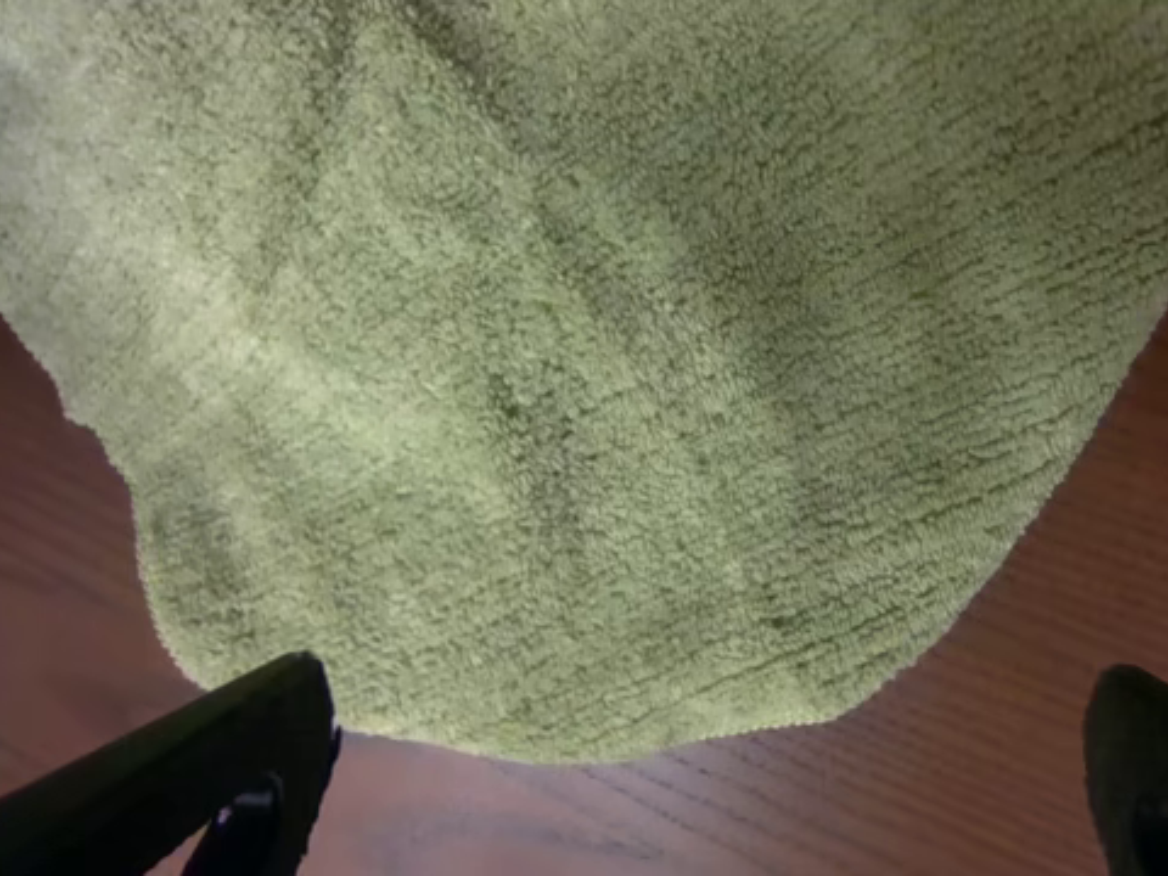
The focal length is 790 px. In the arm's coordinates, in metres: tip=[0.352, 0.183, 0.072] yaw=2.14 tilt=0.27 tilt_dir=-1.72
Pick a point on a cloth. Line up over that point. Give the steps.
Cloth: at (580, 319)
Going straight down, the gripper lands at: (770, 529)
Offset right in the picture ≈ -0.040 m
Offset up in the picture ≈ 0.040 m
Picture right, in the arm's axes = (cos(yaw), sin(yaw)) = (cos(2.14), sin(2.14)) = (-0.539, 0.842)
Picture up, in the arm's axes = (-sin(yaw), cos(yaw)) = (-0.842, -0.539)
Move = offset right × picture right + offset up × picture up = -0.040 × (-0.539, 0.842) + 0.040 × (-0.842, -0.539) = (-0.012, -0.055) m
New position = tip + move = (0.352, 0.183) + (-0.012, -0.055) = (0.340, 0.128) m
Length of the move = √((-0.012)² + (-0.055)²) = 0.056 m
Lined up to begin with (within 0.02 m)? 0.056 ≥ 0.02, so no
